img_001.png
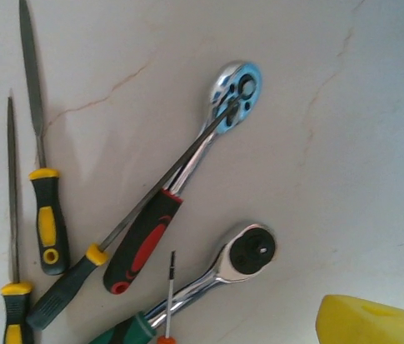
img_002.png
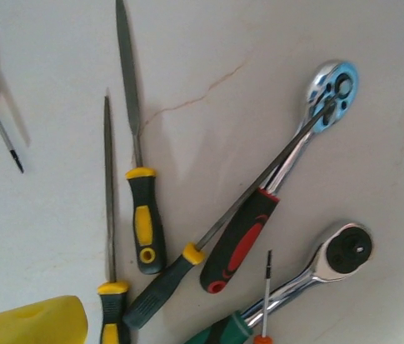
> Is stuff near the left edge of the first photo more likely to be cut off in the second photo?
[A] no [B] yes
[A] no
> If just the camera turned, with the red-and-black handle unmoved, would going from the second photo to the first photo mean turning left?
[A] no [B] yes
[A] no
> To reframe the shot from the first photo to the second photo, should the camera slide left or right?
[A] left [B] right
[A] left
